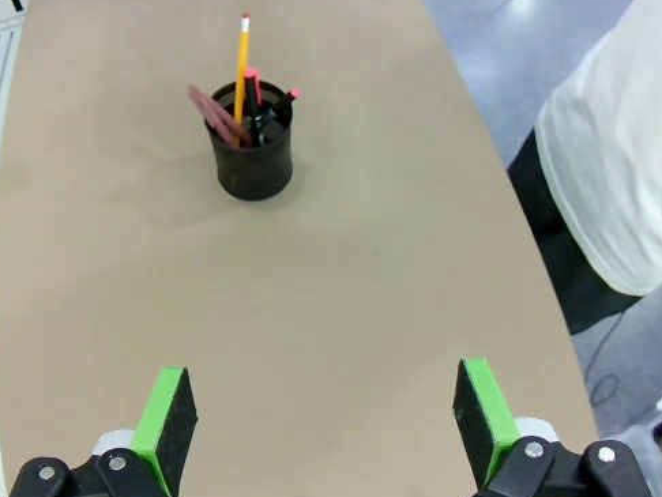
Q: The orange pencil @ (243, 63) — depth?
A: approx. 16.9in
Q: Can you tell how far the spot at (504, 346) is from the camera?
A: approx. 18.7in
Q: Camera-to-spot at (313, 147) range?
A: approx. 21.5in
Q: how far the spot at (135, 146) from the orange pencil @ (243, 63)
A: approx. 7.2in
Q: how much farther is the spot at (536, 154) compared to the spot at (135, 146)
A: approx. 7.9in
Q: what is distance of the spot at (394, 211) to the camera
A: approx. 20.6in
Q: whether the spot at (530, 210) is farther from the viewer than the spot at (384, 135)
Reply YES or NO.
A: YES
